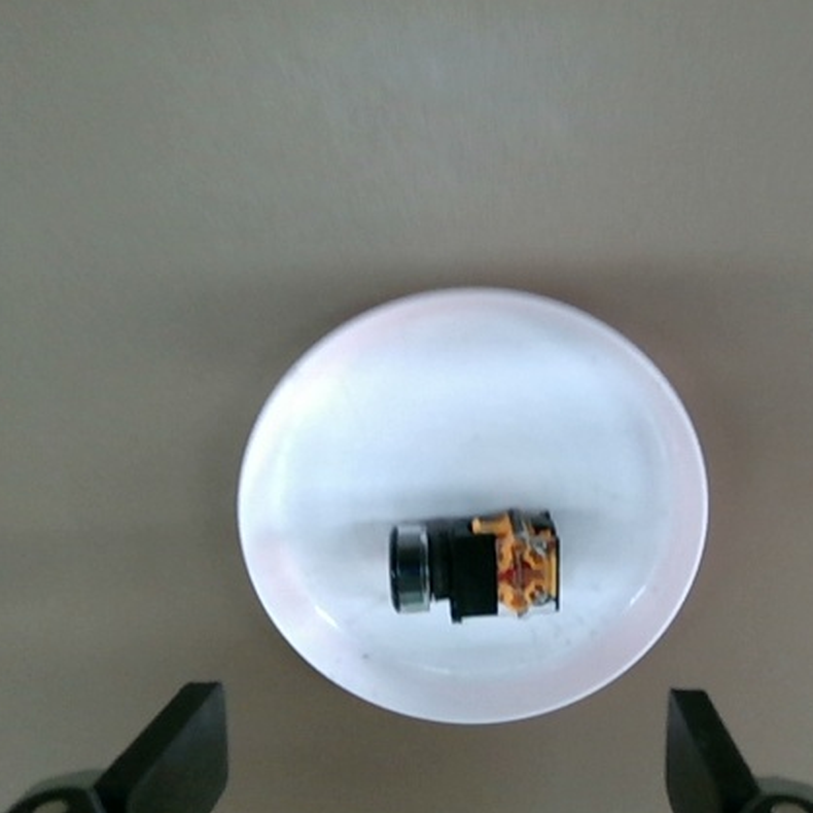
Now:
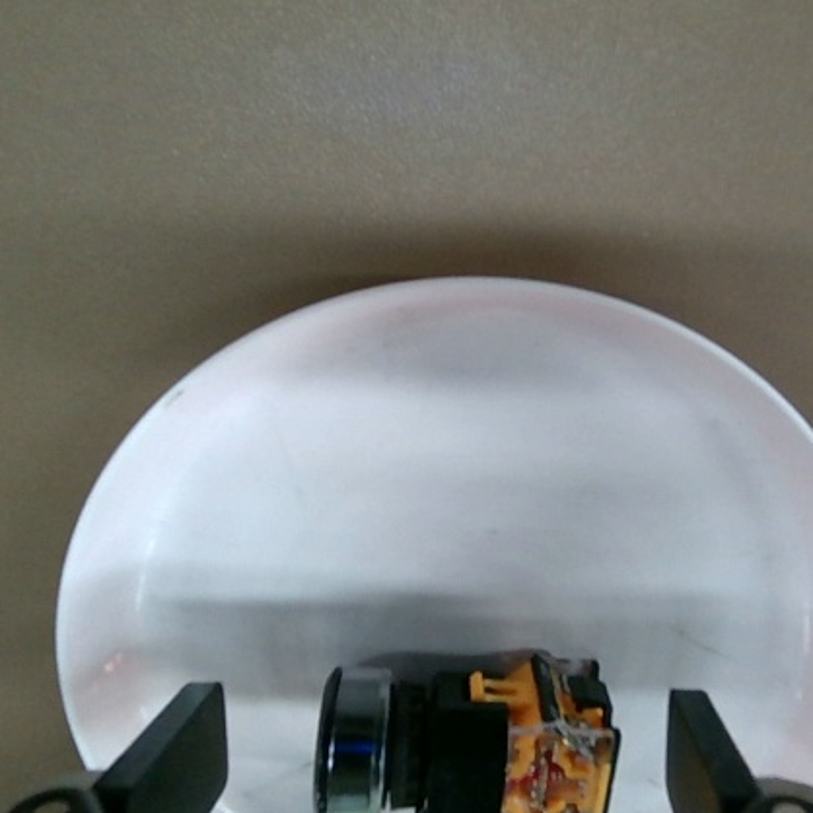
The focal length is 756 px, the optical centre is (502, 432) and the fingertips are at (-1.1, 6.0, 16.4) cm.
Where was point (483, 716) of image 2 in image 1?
[480, 538]
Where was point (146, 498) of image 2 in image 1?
[278, 439]
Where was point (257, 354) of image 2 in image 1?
[335, 347]
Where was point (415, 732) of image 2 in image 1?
[443, 553]
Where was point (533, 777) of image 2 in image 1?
[513, 570]
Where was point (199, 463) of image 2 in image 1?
[304, 416]
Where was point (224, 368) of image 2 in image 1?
[319, 356]
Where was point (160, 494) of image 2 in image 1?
[285, 436]
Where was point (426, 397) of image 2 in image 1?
[433, 364]
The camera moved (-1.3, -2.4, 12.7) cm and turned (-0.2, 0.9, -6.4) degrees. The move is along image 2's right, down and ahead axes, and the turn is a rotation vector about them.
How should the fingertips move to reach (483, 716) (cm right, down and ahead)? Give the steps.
Match in image 1: (480, 538)
Lens distortion: small
Corrected for the turn = (480, 538) rotated by (0.2, -0.9, 6.4) degrees = (457, 532)
Parallax in y = 532 - 716 = -184 px
Pixels from centre = 532 - 432 = 100 px
Depth = (focal length × move down - pixels from centre × move ahead) / parallax = (756 × (-2.4) - 100 × 12.7) / (-184) = (-1814.4 - 1270) / (-184) = -3084.4 / (-184) = 16.8 cm
Right of the camera = (x - centre x) × depth / focal length = (483 - 502) × 16.8 / 756 = -0.4 cm
Down from the camera = (y - centre y) × depth / focal length = (716 - 432) × 16.8 / 756 = 6.3 cm
From the fingertips = (right, down, depth) - fingertips = (-0.4, 6.3, 16.8) - (-1.1, 6.0, 16.4) = (0.7, 0.3, 0.4) cm
Between the fingers? yes
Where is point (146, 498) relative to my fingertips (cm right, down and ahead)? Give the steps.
Match in image 1: (278, 439)
Lens distortion: small
Corrected for the turn = (278, 439) rotated by (0.2, -0.9, 6.4) degrees = (266, 411)
Parallax in x = 266 - 146 = 120 px
Pixels from centre = 266 - 502 = -236 px
Depth = (focal length × move right - pixels from centre × move ahead) / parallax = (756 × (-1.3) - (-236) × 12.7) / 120 = (-982.8 - (-2997.2)) / 120 = 2014.4 / 120 = 16.8 cm
Right of the camera = (x - centre x) × depth / focal length = (146 - 502) × 16.8 / 756 = -7.9 cm
Down from the camera = (y - centre y) × depth / focal length = (498 - 432) × 16.8 / 756 = 1.5 cm
From the fingertips = (right, down, depth) - fingertips = (-7.9, 1.5, 16.8) - (-1.1, 6.0, 16.4) = (-6.8, -4.5, 0.4) cm
Between the fingers? no
